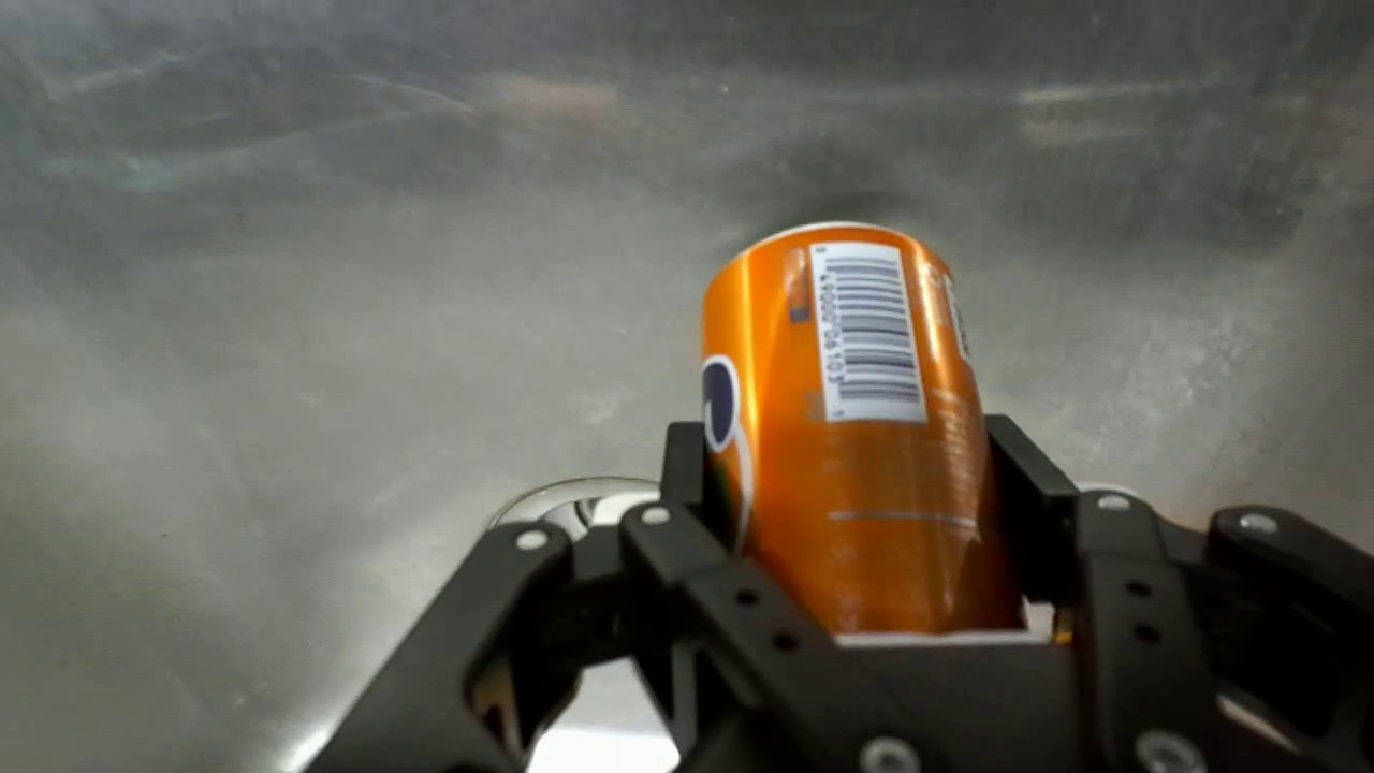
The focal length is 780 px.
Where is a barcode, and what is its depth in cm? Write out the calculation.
Location: (871, 366)
Opposite edges: (818, 339), (912, 328)
Size in pixels = √((912 - 818)² + (339 - 328)²) = 95 px
True size ≈ 1.8 cm
Depth = focal length · true size / size in pixels = 780 · 1.8 / 95 = 14.8 cm
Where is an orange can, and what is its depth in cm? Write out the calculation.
Location: (846, 438)
Opposite edges: (710, 468), (982, 412)
Size in pixels = √((982 - 710)² + (468 - 412)²) = 278 px
True size ≈ 5.2 cm
Depth = focal length · true size / size in pixels = 780 · 5.2 / 278 = 14.6 cm
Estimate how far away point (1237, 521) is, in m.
0.117
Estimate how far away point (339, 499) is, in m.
0.275
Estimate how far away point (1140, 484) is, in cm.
23.6
